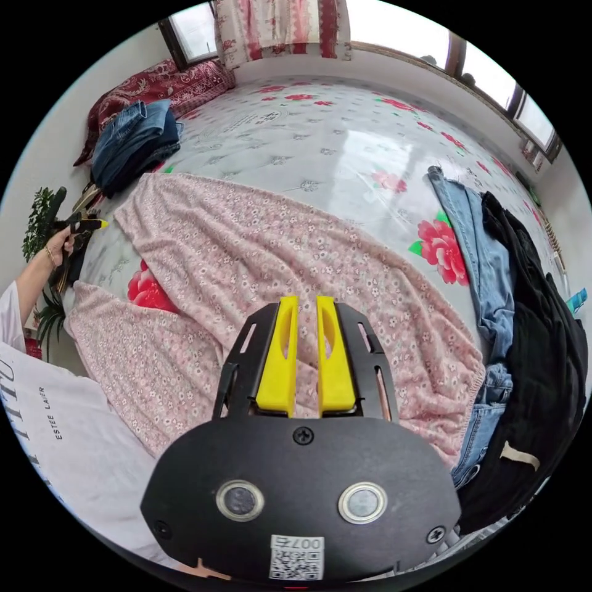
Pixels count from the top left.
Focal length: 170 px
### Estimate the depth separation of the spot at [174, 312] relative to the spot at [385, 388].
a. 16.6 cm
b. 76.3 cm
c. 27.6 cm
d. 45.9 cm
a.

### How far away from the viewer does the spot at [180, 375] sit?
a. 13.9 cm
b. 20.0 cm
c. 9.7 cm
b.

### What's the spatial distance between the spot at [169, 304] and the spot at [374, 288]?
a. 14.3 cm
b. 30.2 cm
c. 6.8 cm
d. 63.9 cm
b.

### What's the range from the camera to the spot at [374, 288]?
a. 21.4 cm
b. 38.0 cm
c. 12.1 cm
a.

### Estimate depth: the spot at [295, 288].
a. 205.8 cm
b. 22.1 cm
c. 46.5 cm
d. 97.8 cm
b.

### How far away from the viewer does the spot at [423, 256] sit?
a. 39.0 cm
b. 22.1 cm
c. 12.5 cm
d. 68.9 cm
b.

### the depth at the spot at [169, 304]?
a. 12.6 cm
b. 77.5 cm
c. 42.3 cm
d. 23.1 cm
d.

